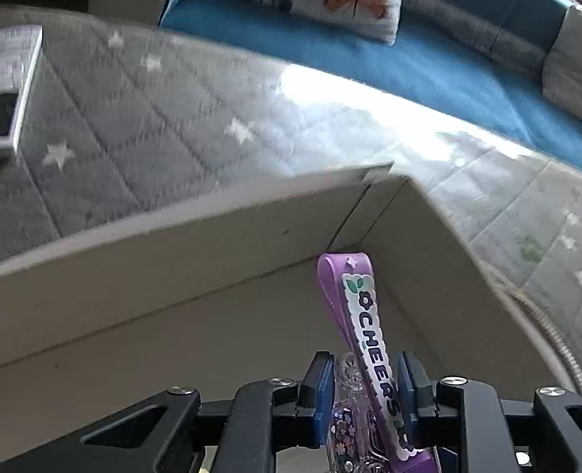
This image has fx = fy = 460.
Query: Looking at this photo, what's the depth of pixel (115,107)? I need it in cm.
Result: 32.0 cm, roughly.
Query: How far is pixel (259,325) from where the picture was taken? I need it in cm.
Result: The depth is 24.2 cm.
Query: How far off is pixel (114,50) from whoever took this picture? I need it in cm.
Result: It's 36.3 cm away.
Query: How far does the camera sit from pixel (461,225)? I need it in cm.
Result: 35.6 cm from the camera.
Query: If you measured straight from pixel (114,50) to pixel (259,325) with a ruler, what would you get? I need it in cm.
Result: It's about 28.5 cm.
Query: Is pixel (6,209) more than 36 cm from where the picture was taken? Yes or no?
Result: No.
